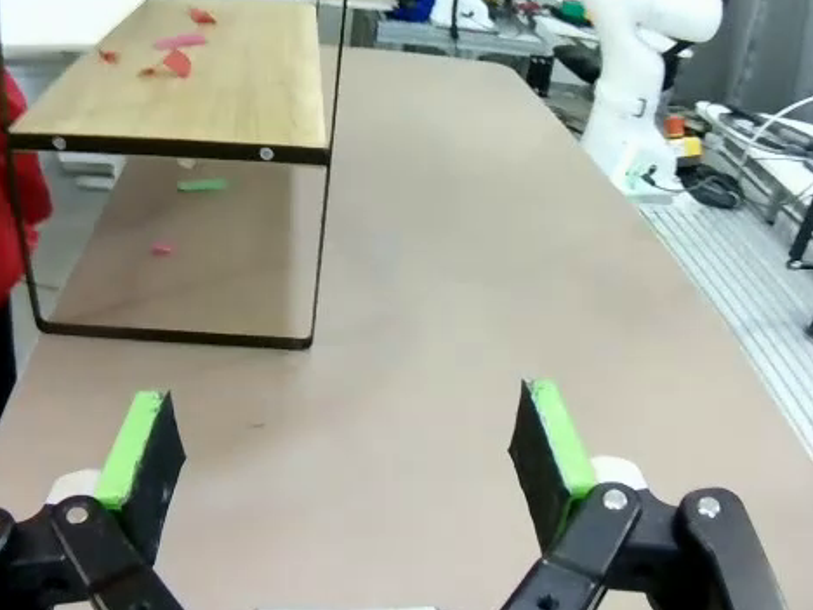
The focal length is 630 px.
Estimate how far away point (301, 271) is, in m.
0.537
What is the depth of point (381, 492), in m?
0.349
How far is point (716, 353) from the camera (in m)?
0.477
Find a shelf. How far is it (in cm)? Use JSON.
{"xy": [256, 91], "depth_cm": 44.1}
